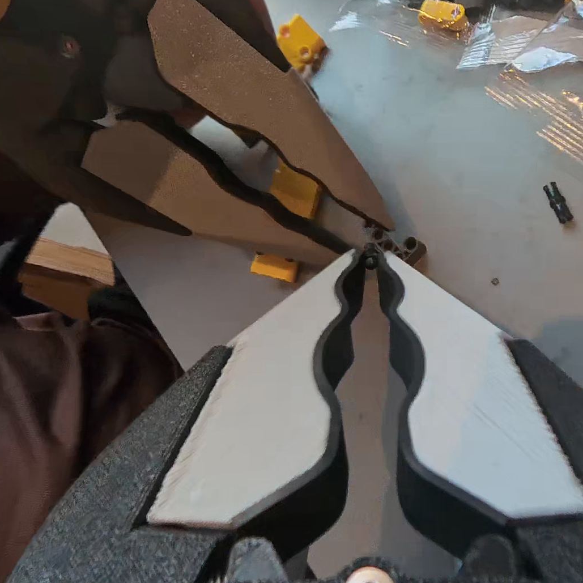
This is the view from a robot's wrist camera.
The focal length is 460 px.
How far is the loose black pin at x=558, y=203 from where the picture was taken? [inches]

6.1 inches

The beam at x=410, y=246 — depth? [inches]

7.7 inches

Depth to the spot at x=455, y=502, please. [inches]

2.5 inches

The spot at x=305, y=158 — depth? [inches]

6.2 inches

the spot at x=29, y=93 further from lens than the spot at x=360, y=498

no

